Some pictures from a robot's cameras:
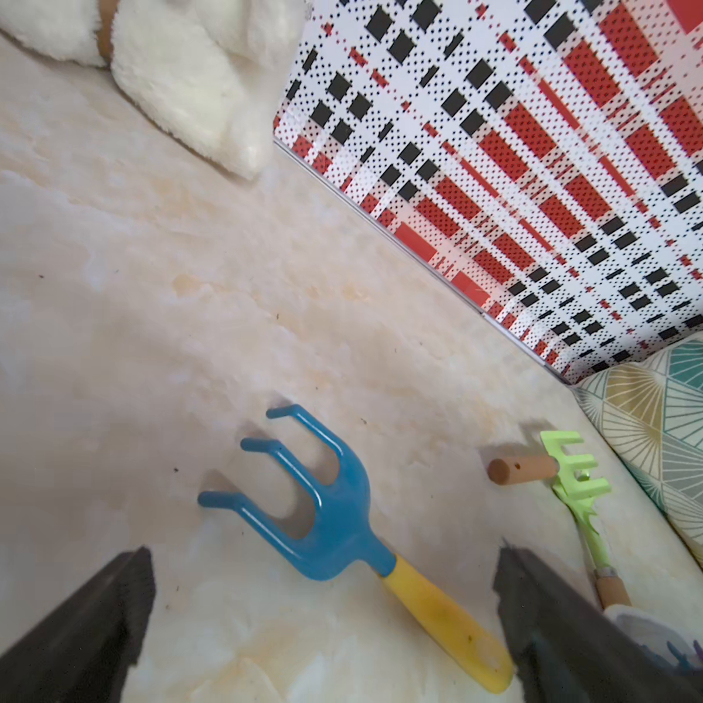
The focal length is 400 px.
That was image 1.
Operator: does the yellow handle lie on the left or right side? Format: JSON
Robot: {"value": "right"}
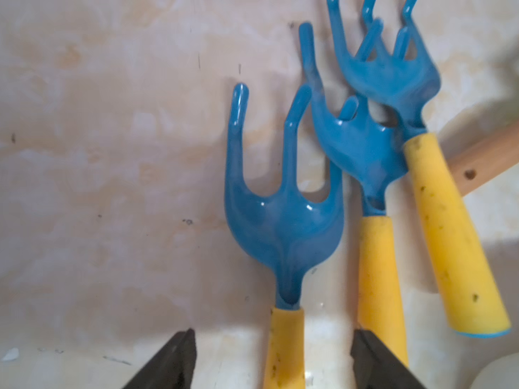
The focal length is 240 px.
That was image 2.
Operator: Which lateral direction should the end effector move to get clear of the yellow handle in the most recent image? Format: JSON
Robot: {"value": "left"}
